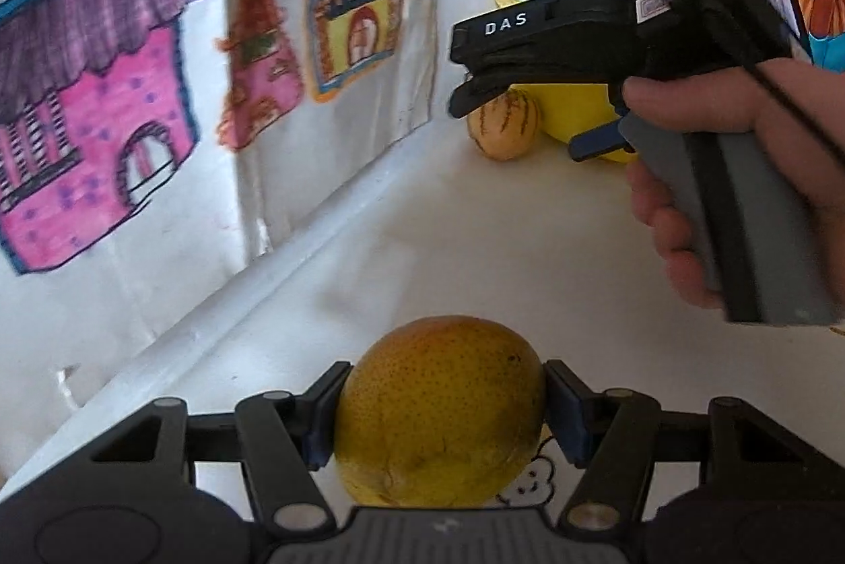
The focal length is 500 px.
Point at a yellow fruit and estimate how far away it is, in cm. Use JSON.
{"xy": [440, 408], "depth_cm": 10.4}
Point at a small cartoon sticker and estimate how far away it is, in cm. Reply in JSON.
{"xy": [268, 89], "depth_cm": 17.0}
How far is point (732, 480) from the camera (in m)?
0.06
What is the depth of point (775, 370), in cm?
20.7
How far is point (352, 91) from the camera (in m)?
0.22
